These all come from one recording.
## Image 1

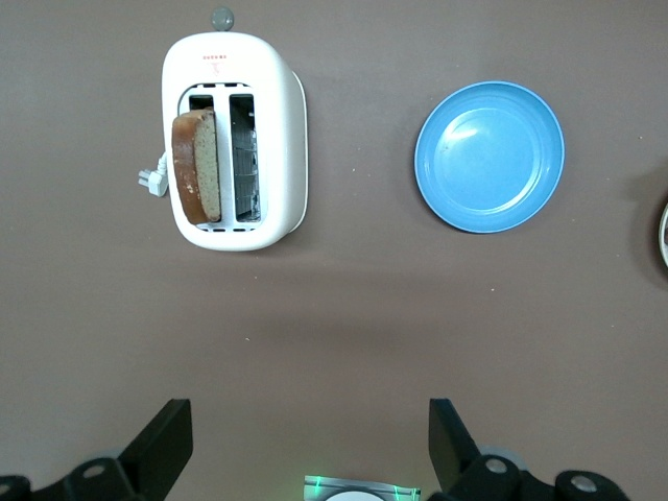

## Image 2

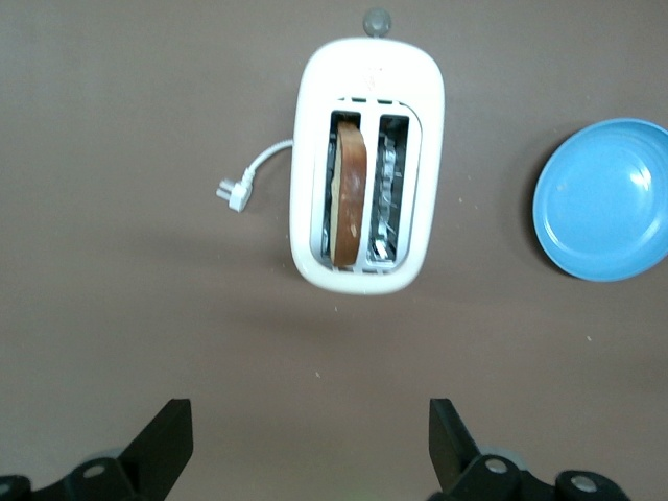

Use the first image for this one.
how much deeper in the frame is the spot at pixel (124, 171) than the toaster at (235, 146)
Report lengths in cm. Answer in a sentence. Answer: The difference in camera distance, the spot at pixel (124, 171) minus the toaster at (235, 146), is 14.8 centimetres.
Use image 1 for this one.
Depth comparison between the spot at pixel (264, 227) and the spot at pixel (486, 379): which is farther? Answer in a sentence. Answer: When the spot at pixel (264, 227) and the spot at pixel (486, 379) are compared by camera distance, the farther is the spot at pixel (486, 379).
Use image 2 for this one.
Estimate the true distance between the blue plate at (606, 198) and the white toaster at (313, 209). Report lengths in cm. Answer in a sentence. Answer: The segment joining the blue plate at (606, 198) and the white toaster at (313, 209) has a length of 39.1 centimetres.
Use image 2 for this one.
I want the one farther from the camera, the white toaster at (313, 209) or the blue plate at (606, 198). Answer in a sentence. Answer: Of the two, the white toaster at (313, 209) and the blue plate at (606, 198), the farther is the blue plate.
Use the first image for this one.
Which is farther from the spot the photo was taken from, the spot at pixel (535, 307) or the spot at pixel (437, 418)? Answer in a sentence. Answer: Of the spot at pixel (535, 307) and the spot at pixel (437, 418), the one sitting further away is the spot at pixel (535, 307).
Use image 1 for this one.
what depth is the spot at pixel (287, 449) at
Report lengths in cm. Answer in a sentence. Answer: Relative to the camera, the spot at pixel (287, 449) sits at a depth of 66.5 centimetres.
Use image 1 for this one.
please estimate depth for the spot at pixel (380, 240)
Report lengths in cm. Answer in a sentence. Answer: The distance from the camera to the spot at pixel (380, 240) is 58.6 centimetres.
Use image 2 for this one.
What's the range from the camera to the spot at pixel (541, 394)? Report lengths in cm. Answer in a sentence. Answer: In camera coordinates, the spot at pixel (541, 394) has a depth of 56.9 centimetres.
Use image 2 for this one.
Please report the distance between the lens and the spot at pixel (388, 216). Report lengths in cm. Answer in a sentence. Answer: From where the picture was taken, the spot at pixel (388, 216) is about 37.8 centimetres away.
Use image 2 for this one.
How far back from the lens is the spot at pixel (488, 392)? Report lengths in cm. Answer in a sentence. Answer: From the lens, the spot at pixel (488, 392) is about 56.9 centimetres away.
